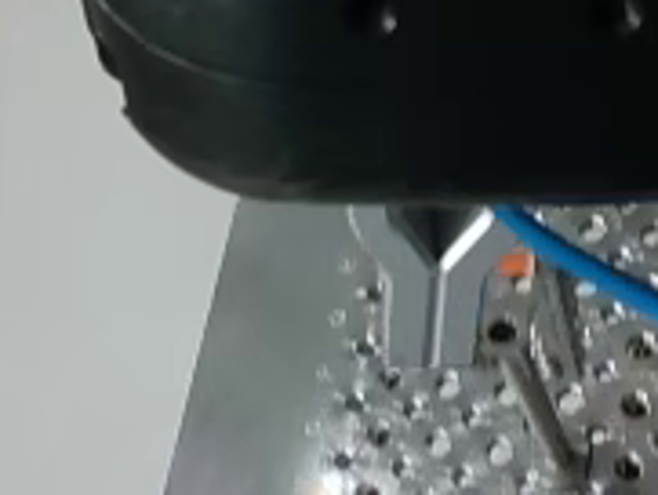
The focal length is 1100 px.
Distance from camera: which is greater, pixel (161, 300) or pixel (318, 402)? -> Pixel (161, 300).
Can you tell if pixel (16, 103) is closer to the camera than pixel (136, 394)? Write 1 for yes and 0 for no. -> 0
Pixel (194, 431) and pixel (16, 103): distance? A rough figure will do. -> 1.1 metres.
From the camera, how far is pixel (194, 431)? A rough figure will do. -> 0.4 metres.
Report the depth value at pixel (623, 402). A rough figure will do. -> 0.3 metres.
